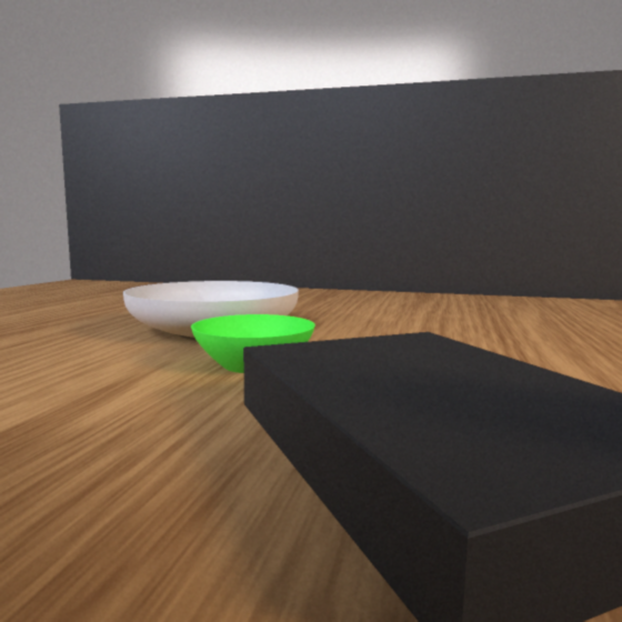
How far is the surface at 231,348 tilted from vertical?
29°.
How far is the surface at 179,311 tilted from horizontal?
78°.
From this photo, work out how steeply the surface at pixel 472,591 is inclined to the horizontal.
90°.
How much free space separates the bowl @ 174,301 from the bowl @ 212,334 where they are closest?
0.2 inches.
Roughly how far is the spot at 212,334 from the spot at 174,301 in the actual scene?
3.5 inches.
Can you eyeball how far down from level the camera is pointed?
9°.
